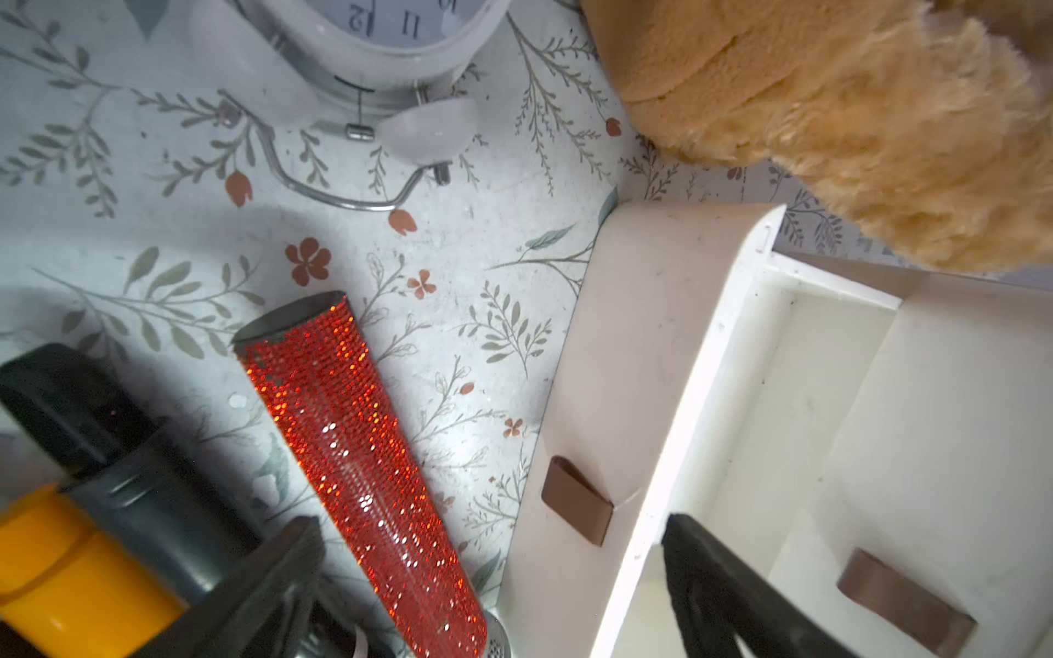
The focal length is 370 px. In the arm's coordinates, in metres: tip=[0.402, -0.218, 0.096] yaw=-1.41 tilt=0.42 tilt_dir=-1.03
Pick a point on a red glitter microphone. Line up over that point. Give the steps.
Red glitter microphone: at (301, 350)
Spot straight below the gripper: (428, 380)
Gap right in the image ≈ -0.045 m
Gap up in the image ≈ 0.034 m
Image right, in the arm's axes = (cos(yaw), sin(yaw)) = (cos(-1.41), sin(-1.41)) = (0.160, -0.987)
Image up, in the arm's axes = (-sin(yaw), cos(yaw)) = (0.987, 0.160)
Move = gap right × image right + gap up × image up = -0.045 × (0.160, -0.987) + 0.034 × (0.987, 0.160) = (0.026, 0.050) m
New position = tip + move = (0.402, -0.218) + (0.026, 0.050) = (0.428, -0.168) m
Distance to move = √(0.026² + 0.050²) = 0.056 m
Lined up before moving (within 0.02 m)? 0.056 ≥ 0.02, so no
